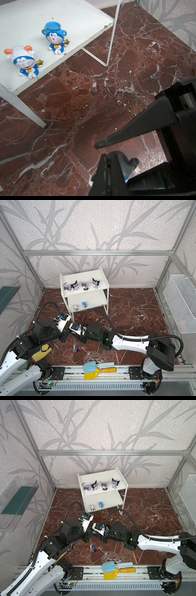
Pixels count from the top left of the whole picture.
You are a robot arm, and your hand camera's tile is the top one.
What's the distance from my viewpoint to the grey toy at 129,165?
A) 5.1 cm
B) 20.3 cm
C) 10.2 cm
D) 2.6 cm
-> C
the move, not forward, that aims the claw at the grey toy at 129,165?
-> 1.9 cm to the right, then 1.1 cm down
